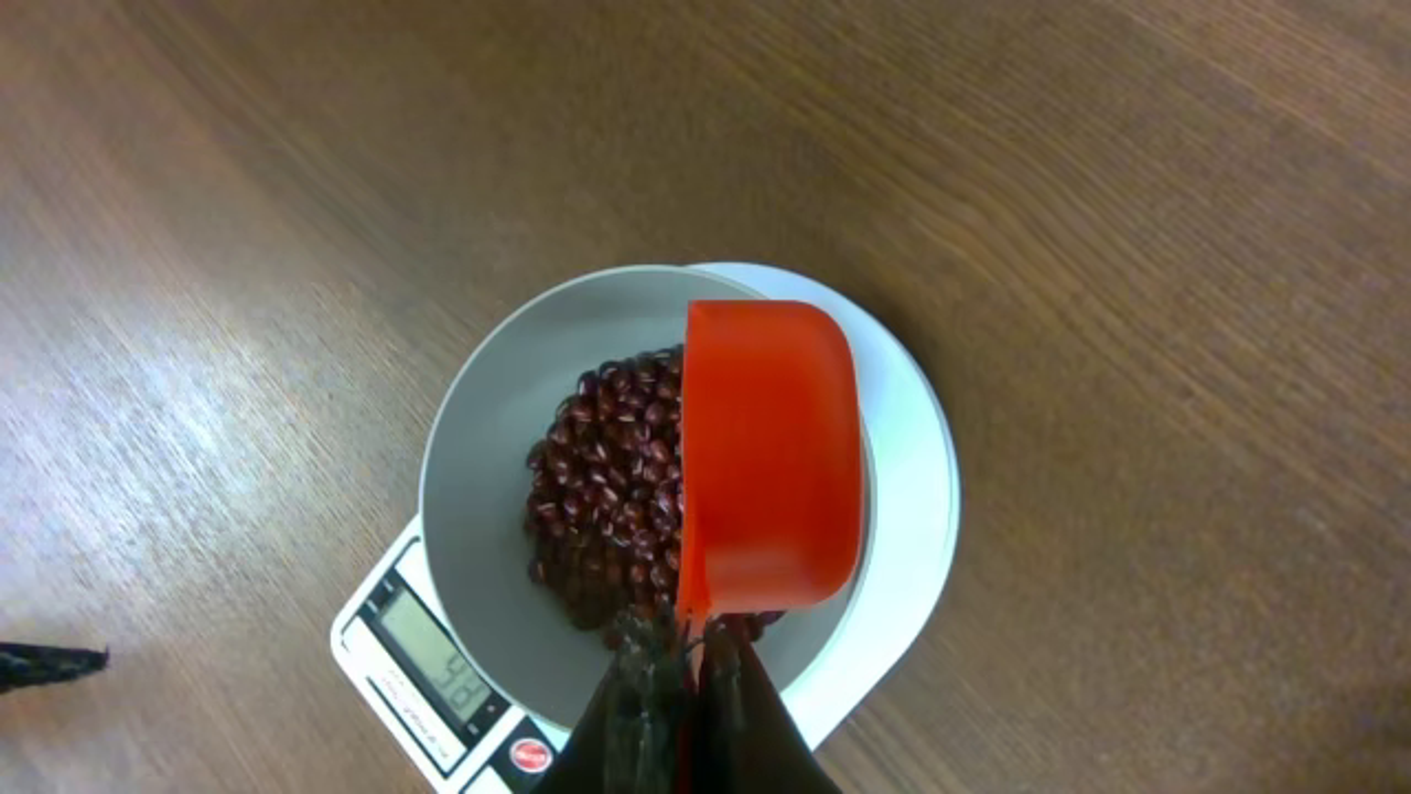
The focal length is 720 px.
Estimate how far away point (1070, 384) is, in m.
0.24
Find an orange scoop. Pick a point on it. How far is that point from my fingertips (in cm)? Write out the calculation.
Where the fingertips would meet: pixel (697, 658), depth ≈ 9.5 cm
Orange scoop: pixel (772, 422), depth ≈ 10.3 cm
Ahead = object depth − fingertip depth = 10.3 − 9.5 = 0.8 cm
Right of the fingertips ≈ 1.1 cm
Down from the fingertips ≈ -3.1 cm
Total distance = √(ahead² + right² + down²) = √(0.8² + 1.1² + (-3.1)²) = 3.4 cm
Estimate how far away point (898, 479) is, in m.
0.21
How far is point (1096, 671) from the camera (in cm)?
22.6
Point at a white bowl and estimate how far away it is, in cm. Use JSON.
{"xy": [609, 316], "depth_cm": 20.8}
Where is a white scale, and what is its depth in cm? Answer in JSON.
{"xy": [481, 748], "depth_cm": 24.7}
